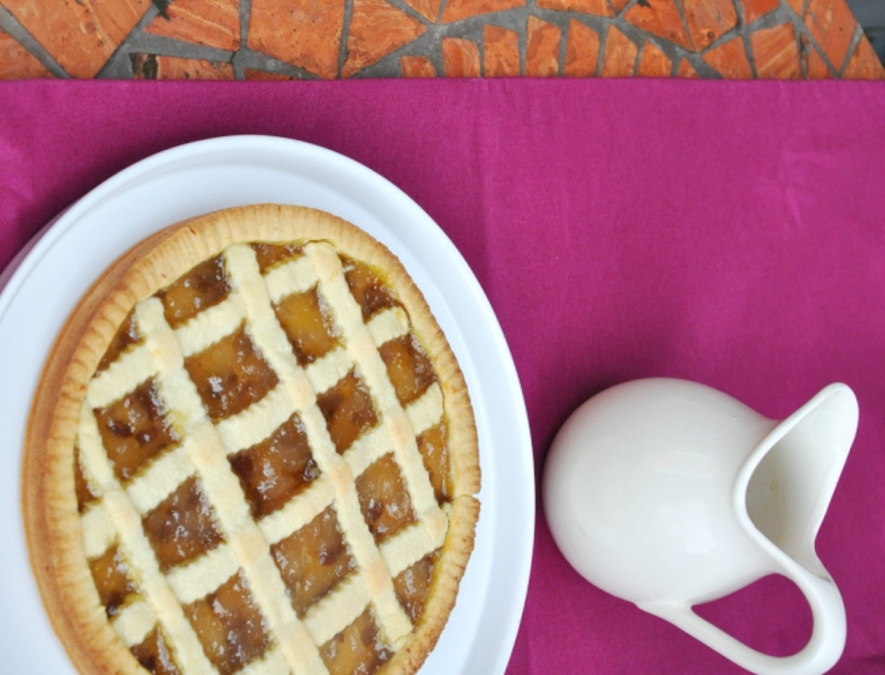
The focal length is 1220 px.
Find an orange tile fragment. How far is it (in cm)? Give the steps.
Pixel: (178, 68)
Edge pixels: (132, 65), (232, 72)
Span in pixels = √((232 − 132)² + (72 − 65)²) = 100 px
Actual span ≈ 6.0 cm
Distance from the camera = focal length × actual span ÷ span in pixels = 1220 × 6.0 ÷ 100 = 73.2 cm
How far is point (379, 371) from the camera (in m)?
0.699
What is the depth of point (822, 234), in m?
0.911
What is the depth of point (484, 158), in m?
0.803
